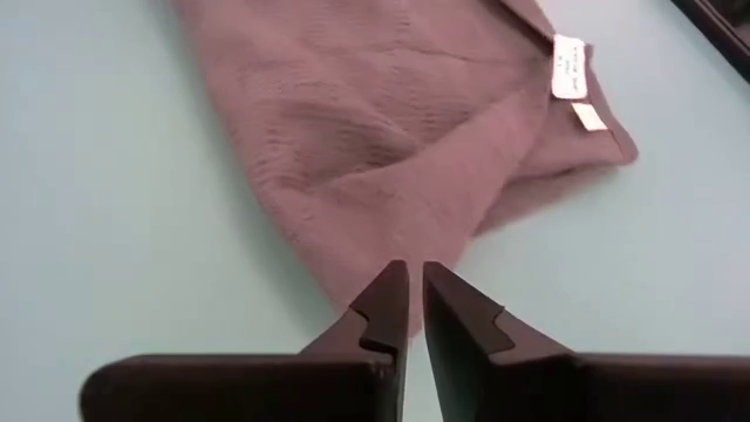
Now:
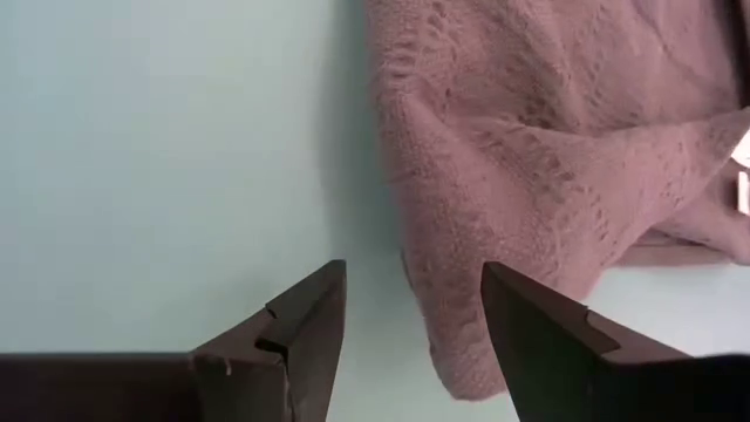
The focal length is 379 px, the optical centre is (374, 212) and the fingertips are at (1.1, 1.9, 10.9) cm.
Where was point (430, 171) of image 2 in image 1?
[303, 230]
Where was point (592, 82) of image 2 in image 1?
[418, 111]
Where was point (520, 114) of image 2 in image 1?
[368, 160]
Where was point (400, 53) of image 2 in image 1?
[259, 169]
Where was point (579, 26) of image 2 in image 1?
[382, 86]
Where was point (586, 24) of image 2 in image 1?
[386, 82]
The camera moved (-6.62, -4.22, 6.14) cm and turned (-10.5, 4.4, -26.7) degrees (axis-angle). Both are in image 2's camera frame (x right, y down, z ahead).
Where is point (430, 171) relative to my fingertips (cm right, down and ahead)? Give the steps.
Same point in image 1: (303, 230)
Lens distortion: small
Without the rotation = (303, 230) rotated by (10.5, -4.4, 26.7) degrees = (288, 120)
Parallax in x = 288 - 430 = -142 px
Pixels from centre = 288 - 374 = -86 px
Depth = (focal length · move right - pixels from centre · move ahead) / parallax = (379 · (-6.62) - (-86) · 6.14) / (-142) = (-2508.98 - (-528.04)) / (-142) = -1980.94 / (-142) = 14.0 cm
Right of the camera = (x - centre x) · depth / focal length = (430 - 374) · 14.0 / 379 = 2.1 cm
Down from the camera = (y - centre y) · depth / focal length = (171 - 212) · 14.0 / 379 = -1.5 cm
Offset = (right, down, depth) - fingertips = (2.1, -1.5, 14.0) - (1.1, 1.9, 10.9) = (1.0, -3.4, 3.1) cm
Would the fingertips close on that exact spot? no
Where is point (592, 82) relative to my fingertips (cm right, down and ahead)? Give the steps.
Same point in image 1: (418, 111)
Lens distortion: small
Without the rotation = (418, 111) rotated by (10.5, -4.4, 26.7) degrees = (451, 62)
Parallax in x = 451 - 592 = -141 px
Pixels from centre = 451 - 374 = 77 px
Depth = (focal length · move right - pixels from centre · move ahead) / parallax = (379 · (-6.62) - 77 · 6.14) / (-141) = (-2508.98 - 472.78) / (-141) = -2981.76 / (-141) = 21.1 cm
Right of the camera ≈ 12.3 cm
Down from the camera ≈ -7.3 cm
Offset = (right, down, depth) - fingertips = (12.3, -7.3, 21.1) - (1.1, 1.9, 10.9) = (11.2, -9.2, 10.2) cm
Would the fingertips close on that exact spot? no
